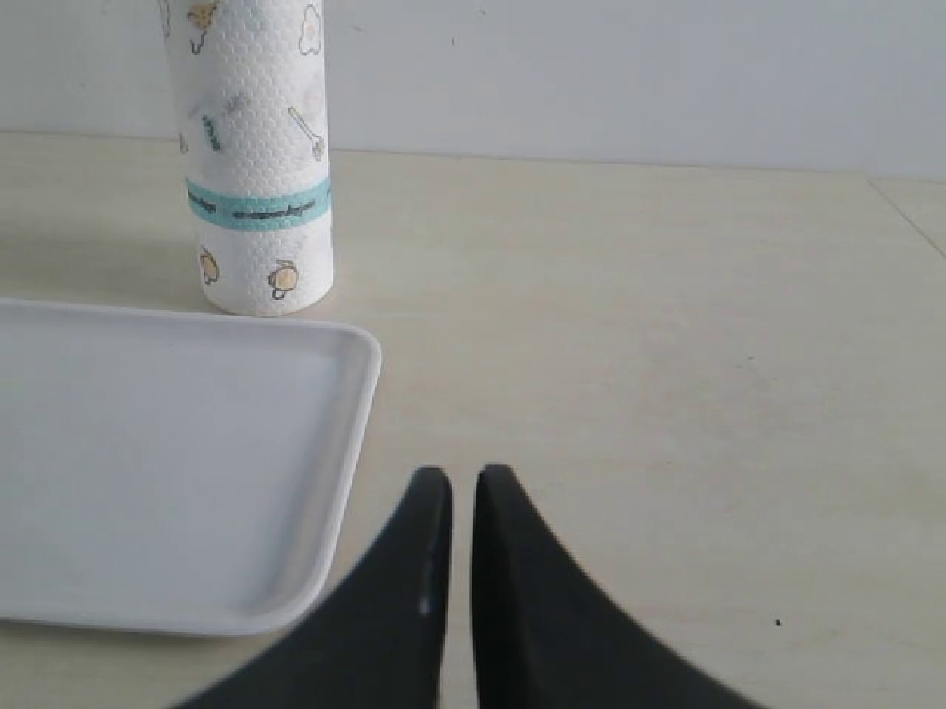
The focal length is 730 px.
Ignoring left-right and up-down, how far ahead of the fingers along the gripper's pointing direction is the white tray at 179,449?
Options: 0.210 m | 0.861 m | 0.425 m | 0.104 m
0.210 m
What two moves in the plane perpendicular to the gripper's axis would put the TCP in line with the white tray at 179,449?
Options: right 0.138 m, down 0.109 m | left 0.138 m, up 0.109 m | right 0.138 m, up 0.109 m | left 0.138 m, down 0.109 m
left 0.138 m, down 0.109 m
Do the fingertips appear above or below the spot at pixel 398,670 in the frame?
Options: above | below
above
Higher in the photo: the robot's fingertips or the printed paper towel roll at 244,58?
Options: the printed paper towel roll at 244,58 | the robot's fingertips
the printed paper towel roll at 244,58
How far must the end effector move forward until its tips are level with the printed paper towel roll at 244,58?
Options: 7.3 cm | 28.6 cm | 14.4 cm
28.6 cm
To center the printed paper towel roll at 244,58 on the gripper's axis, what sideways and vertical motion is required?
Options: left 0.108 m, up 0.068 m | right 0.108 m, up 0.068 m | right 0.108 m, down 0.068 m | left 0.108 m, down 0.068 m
left 0.108 m, up 0.068 m
